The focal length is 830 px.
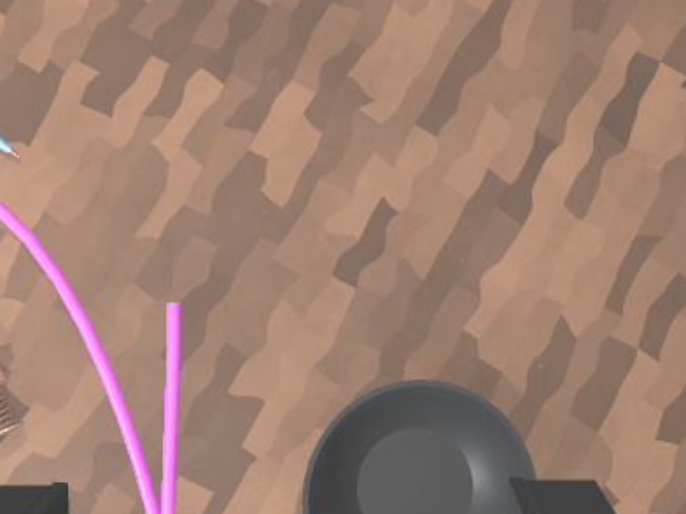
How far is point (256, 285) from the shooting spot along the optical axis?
448mm

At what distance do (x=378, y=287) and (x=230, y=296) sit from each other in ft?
0.26

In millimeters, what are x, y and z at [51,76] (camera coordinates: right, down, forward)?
(-159, -99, 457)

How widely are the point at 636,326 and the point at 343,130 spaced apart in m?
0.19

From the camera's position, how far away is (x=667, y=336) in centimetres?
44.7

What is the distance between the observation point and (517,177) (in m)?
0.45

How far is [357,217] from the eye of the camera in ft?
1.48

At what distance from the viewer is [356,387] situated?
444 millimetres

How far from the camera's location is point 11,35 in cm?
45.9

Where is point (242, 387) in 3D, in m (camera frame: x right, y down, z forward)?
(-0.053, 0.069, 0.444)

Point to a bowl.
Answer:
(413, 500)

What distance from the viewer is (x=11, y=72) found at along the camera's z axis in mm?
457

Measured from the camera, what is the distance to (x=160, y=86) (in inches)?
17.99
